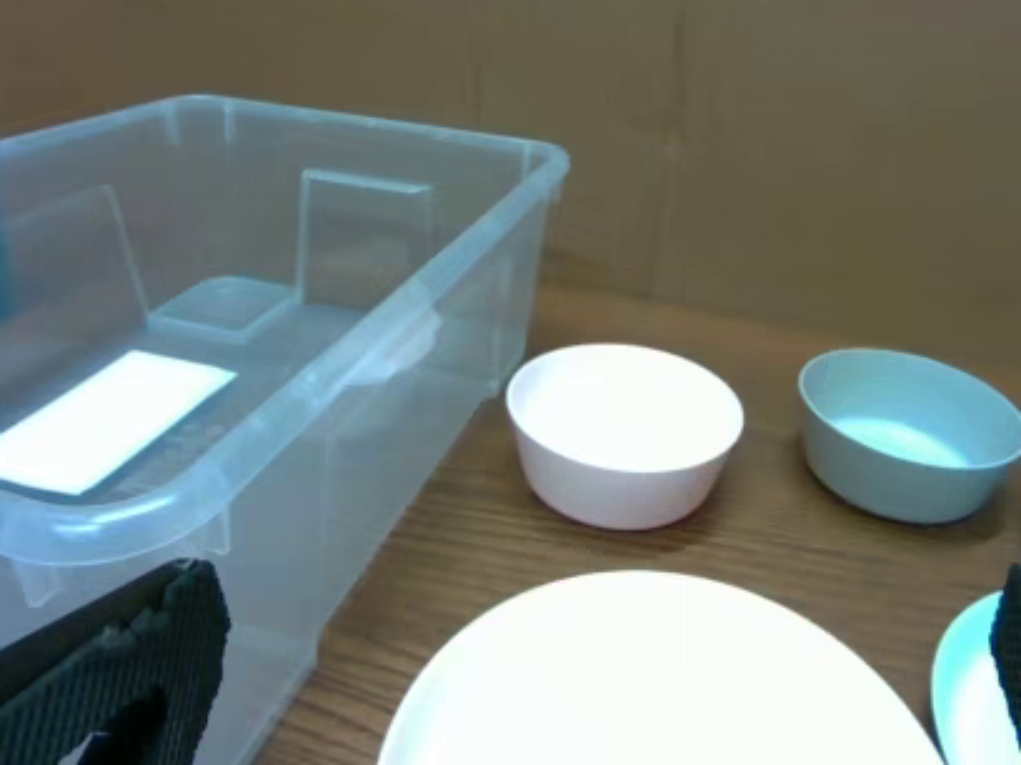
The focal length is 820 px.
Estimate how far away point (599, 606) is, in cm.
31.1
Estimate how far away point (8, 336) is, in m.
0.420
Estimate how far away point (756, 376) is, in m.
0.548
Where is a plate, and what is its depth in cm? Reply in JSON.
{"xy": [624, 666], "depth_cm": 30.3}
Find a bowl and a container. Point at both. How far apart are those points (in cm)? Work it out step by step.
Bowl: pixel (914, 431), depth ≈ 48.7 cm
Container: pixel (213, 398), depth ≈ 45.2 cm
Difference across the image ≈ 40.6 cm
Depth difference = 48.7 − 45.2 = 3.5 cm
Distance = √(difference across the image² + depth difference²) = √(40.6² + 3.5²) = 40.8 cm
